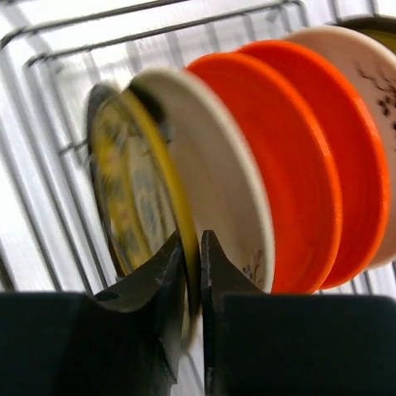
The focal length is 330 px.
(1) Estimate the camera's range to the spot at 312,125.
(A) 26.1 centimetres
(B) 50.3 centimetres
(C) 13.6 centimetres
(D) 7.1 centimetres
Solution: (C) 13.6 centimetres
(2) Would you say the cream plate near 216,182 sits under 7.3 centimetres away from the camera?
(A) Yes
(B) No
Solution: (B) No
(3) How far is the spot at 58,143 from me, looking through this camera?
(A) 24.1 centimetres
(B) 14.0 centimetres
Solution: (A) 24.1 centimetres
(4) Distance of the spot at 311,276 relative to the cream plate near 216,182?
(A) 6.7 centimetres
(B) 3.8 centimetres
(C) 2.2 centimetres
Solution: (A) 6.7 centimetres
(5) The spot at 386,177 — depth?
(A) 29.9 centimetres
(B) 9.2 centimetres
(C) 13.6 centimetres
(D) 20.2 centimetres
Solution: (C) 13.6 centimetres
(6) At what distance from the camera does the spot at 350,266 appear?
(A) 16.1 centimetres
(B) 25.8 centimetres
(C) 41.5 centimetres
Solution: (A) 16.1 centimetres
